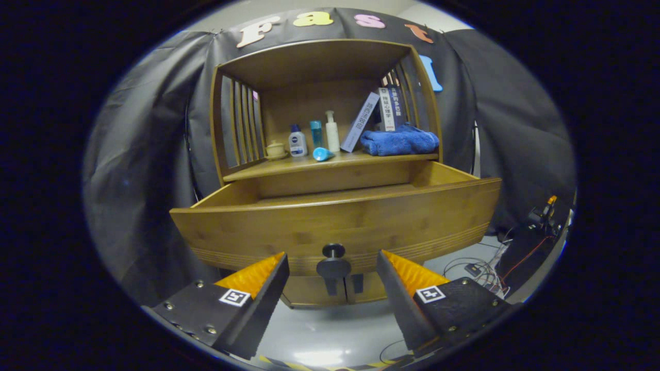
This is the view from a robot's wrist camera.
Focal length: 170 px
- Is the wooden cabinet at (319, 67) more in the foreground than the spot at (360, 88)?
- Yep.
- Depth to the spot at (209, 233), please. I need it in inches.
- Approximately 6 inches.
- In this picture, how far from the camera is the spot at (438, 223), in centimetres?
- Approximately 16 centimetres.
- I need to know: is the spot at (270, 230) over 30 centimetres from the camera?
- Nope.
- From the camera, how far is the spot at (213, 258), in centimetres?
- Approximately 17 centimetres.
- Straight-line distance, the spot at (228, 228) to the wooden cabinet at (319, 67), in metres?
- Approximately 0.62 metres.
